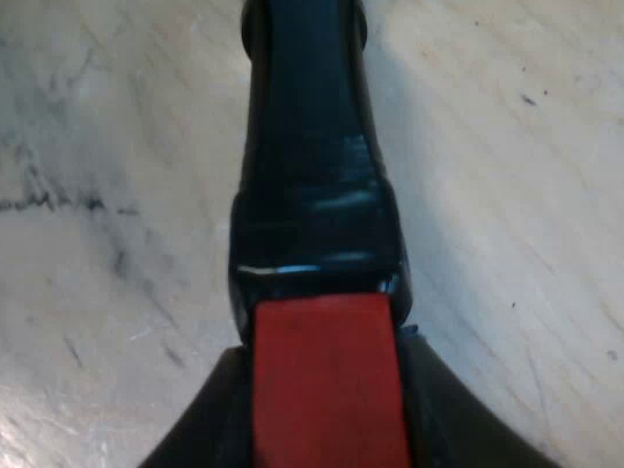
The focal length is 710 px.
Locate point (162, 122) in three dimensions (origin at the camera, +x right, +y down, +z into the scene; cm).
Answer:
(-3.6, -2.7, 17.0)

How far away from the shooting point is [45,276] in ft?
0.507

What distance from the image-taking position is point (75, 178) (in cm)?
16.4

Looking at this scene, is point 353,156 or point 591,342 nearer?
point 353,156

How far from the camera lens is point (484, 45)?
17.8 cm

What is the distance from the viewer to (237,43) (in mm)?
178

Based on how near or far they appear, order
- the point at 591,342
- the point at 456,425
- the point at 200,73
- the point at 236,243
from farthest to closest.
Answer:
1. the point at 200,73
2. the point at 591,342
3. the point at 236,243
4. the point at 456,425

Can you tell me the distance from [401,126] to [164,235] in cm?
6.1

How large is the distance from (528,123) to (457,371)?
0.063 meters

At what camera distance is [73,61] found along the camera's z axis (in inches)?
6.93

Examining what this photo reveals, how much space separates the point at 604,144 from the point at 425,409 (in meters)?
0.108

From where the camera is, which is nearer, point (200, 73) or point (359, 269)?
point (359, 269)

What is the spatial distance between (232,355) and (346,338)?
18 millimetres

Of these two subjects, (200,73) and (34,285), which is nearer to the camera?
(34,285)

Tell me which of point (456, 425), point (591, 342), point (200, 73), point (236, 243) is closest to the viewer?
point (456, 425)

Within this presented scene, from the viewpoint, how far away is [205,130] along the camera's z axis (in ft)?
0.554

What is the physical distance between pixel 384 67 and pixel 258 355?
4.06 inches

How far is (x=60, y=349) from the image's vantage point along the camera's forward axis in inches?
5.85

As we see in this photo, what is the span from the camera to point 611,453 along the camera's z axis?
0.141 m

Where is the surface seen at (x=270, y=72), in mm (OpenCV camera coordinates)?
(-7, -28, 122)

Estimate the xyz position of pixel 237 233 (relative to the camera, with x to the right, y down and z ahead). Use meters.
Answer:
(-0.011, 0.000, 0.101)

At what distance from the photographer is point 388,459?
3.39 inches

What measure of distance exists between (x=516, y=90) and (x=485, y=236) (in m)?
0.040
